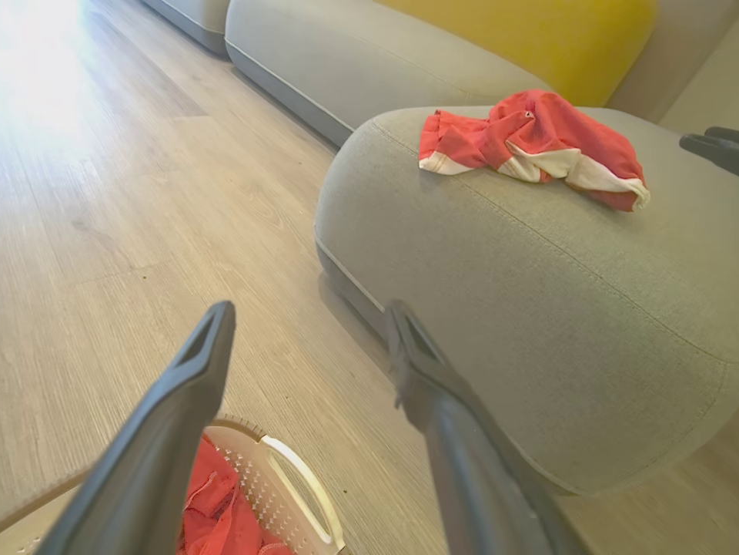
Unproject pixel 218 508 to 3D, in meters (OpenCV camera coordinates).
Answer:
(-0.150, 0.230, 0.359)

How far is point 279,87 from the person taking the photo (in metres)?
1.314

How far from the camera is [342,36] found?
1.075m

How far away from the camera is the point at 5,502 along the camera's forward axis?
35.5cm

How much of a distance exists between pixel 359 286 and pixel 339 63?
2.666ft

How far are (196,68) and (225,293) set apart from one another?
4.177 feet

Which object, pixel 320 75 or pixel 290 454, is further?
pixel 320 75

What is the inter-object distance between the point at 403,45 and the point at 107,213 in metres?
0.884

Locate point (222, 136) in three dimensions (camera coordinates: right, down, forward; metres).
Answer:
(-0.450, -0.432, 1.090)

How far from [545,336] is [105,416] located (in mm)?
547

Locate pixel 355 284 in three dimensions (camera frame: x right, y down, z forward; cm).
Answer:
(-2.6, 1.2, 61.8)

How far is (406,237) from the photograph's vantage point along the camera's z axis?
1.721 feet

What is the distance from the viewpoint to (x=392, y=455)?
55.9 cm

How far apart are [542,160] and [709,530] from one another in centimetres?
68.3

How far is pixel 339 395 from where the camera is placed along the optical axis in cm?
60.0

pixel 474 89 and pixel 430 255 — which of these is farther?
pixel 474 89

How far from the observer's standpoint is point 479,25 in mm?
1451

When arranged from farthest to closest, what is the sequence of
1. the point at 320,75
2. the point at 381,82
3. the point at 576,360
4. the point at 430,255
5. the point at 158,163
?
the point at 320,75 → the point at 381,82 → the point at 158,163 → the point at 430,255 → the point at 576,360

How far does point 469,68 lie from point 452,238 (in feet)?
2.508

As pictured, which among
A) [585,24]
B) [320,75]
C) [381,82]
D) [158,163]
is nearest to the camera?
[158,163]

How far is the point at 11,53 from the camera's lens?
42.50 inches

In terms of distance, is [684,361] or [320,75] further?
[320,75]

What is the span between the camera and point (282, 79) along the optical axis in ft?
4.221
